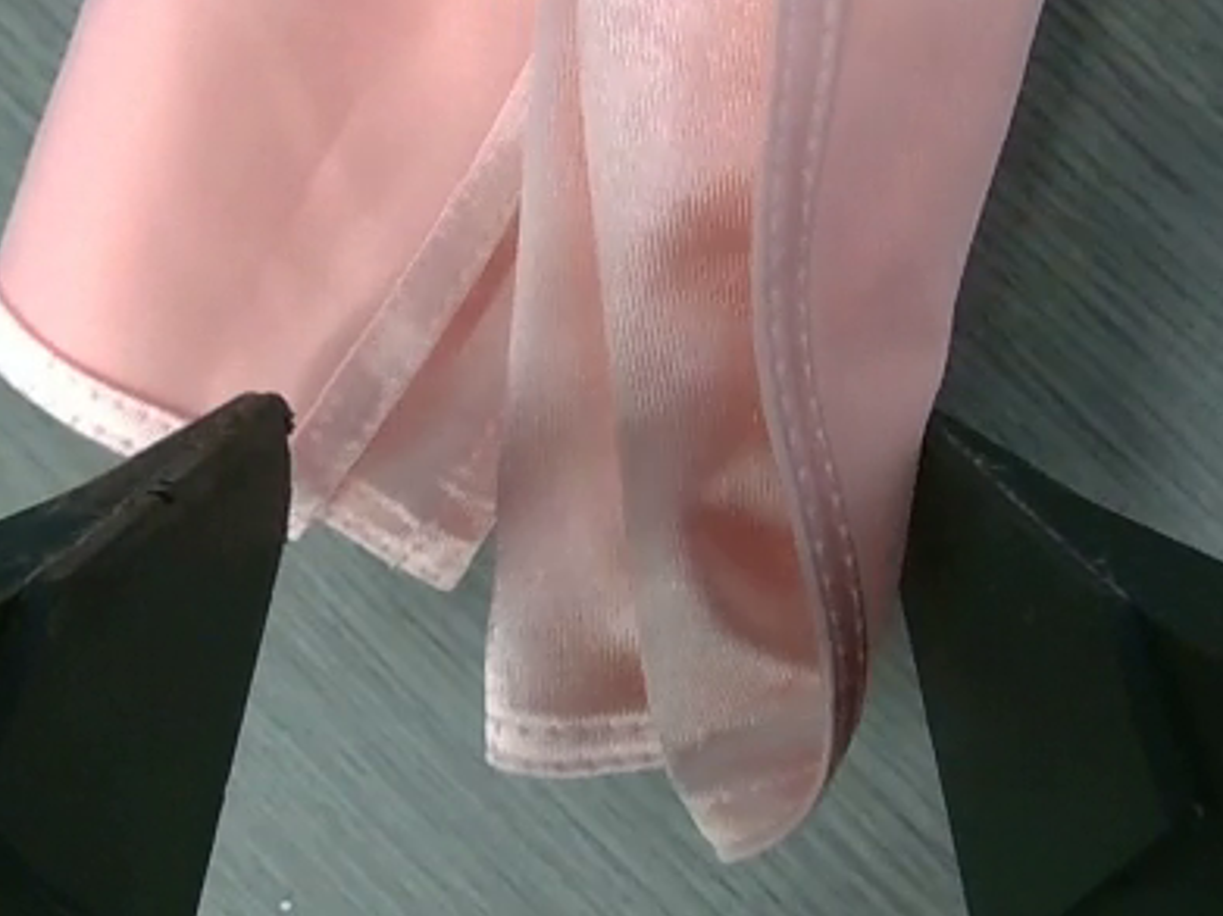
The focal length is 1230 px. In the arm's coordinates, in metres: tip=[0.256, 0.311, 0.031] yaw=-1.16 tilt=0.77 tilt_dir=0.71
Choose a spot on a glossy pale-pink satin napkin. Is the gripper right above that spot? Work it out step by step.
Glossy pale-pink satin napkin: at (530, 104)
Where the gripper would land: (579, 436)
Error right in the picture ~ -0.004 m
Error up in the picture ~ 0.040 m
Picture right, in the arm's axes = (cos(yaw), sin(yaw)) = (cos(-1.16), sin(-1.16)) = (0.399, -0.917)
Picture up, in the arm's axes = (-sin(yaw), cos(yaw)) = (0.917, 0.399)
Move = error right * picture right + error up * picture up = -0.004 * (0.399, -0.917) + 0.040 * (0.917, 0.399) = (0.035, 0.020) m
Target = tip + move = (0.256, 0.311) + (0.035, 0.020) = (0.291, 0.331) m
Length of the move = sqrt(0.035**2 + 0.020**2) = 0.040 m
Lined up (within 0.02 m)? 0.040 >= 0.02, so no
